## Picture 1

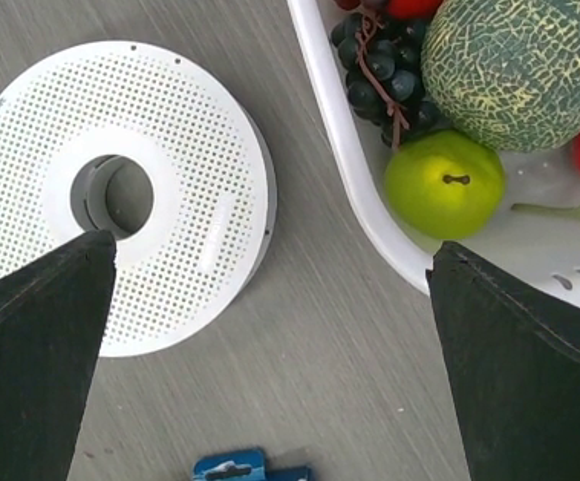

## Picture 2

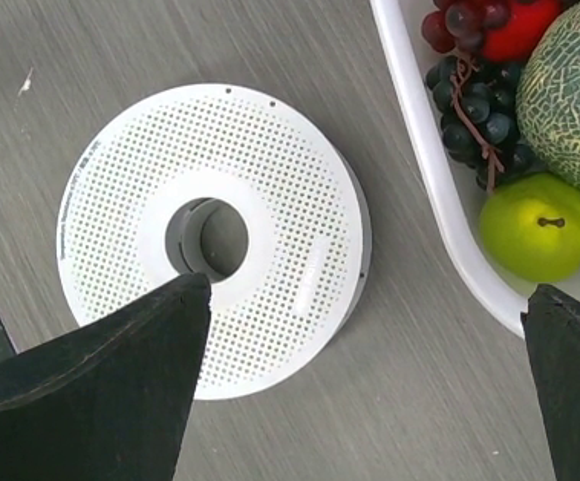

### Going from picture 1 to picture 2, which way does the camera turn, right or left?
Left.

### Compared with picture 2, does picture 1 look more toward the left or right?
Right.

